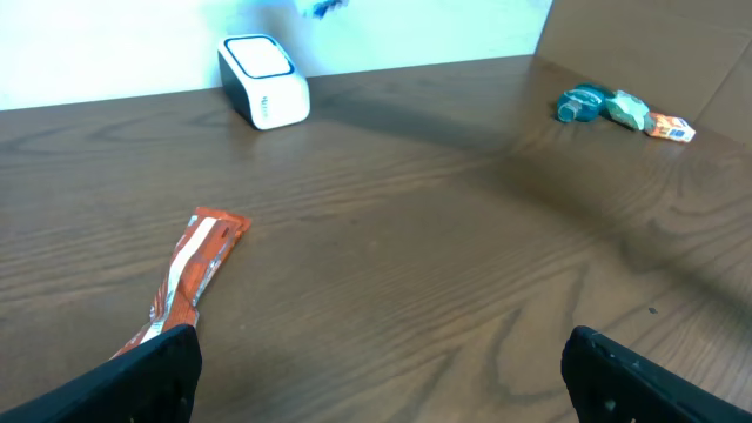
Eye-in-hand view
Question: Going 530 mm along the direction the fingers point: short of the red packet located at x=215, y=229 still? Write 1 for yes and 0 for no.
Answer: 0

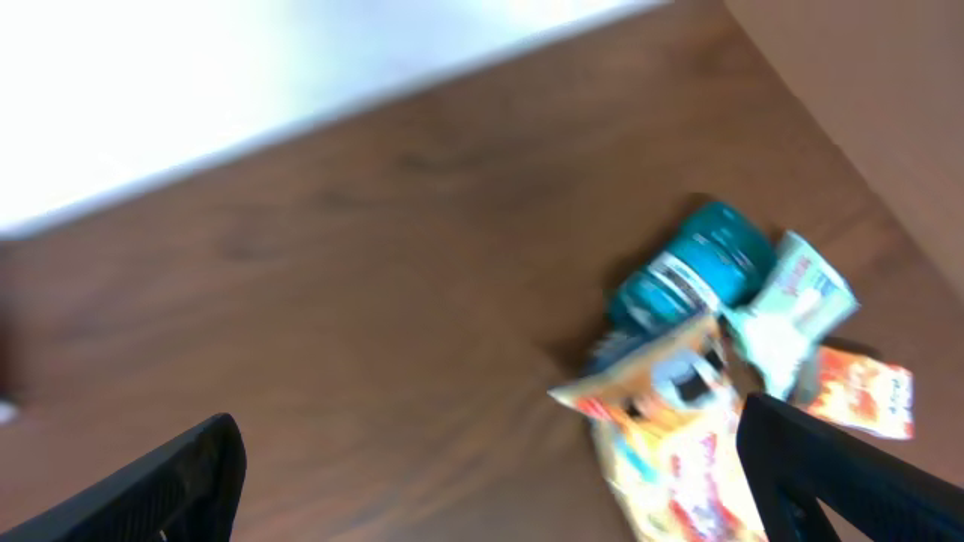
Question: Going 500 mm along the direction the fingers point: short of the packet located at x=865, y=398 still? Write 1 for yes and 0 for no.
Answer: 0

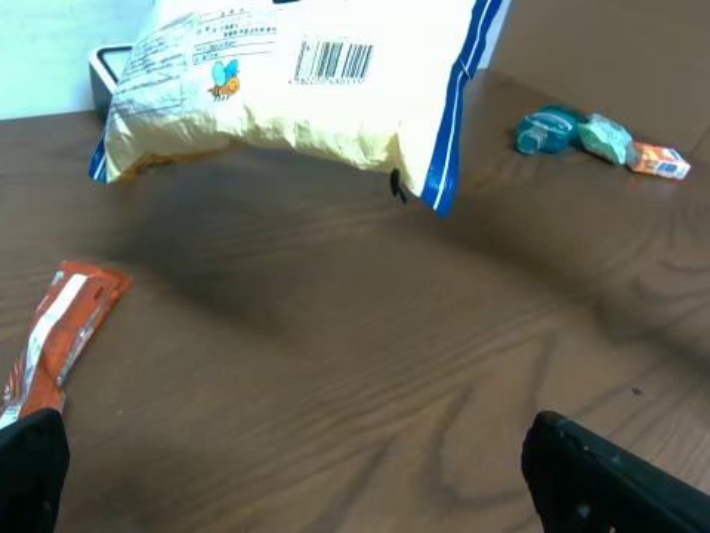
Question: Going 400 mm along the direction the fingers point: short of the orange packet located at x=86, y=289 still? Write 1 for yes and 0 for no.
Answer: 0

